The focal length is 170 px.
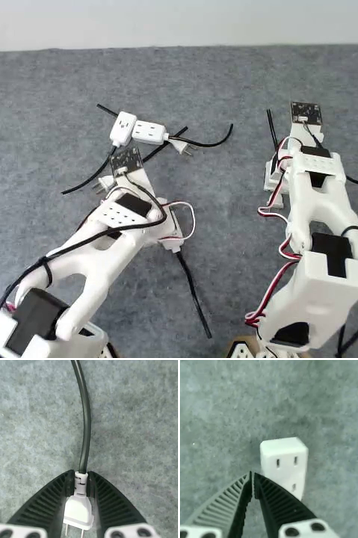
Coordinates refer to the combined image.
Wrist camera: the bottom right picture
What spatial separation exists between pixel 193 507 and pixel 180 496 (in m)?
0.01

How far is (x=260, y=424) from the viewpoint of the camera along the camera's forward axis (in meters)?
0.12

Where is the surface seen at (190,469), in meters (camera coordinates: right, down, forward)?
(-0.057, 0.015, 0.122)

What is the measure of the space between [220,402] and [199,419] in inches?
0.72

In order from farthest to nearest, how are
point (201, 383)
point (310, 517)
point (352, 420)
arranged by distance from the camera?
1. point (352, 420)
2. point (201, 383)
3. point (310, 517)

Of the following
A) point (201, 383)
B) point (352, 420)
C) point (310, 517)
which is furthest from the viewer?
point (352, 420)

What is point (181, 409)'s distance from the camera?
0.11 m

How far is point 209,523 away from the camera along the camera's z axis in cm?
7.8

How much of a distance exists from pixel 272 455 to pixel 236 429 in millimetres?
35

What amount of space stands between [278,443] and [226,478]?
0.160 feet

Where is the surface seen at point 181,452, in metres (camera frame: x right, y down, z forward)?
(-0.061, 0.002, 0.118)

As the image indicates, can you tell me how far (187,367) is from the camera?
0.346 ft

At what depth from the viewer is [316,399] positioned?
0.416 ft

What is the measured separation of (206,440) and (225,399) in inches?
1.25

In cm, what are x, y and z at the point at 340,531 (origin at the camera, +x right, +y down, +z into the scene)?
(7.1, 8.2, 16.7)

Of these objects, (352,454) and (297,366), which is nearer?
(297,366)

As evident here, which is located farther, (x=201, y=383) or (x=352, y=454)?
(x=352, y=454)

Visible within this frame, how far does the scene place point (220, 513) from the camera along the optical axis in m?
0.08

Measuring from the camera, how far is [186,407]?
0.365 ft

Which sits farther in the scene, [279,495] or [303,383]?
[303,383]

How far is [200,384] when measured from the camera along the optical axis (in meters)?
0.11

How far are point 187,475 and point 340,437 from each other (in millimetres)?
123

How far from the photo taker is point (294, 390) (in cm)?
12.2
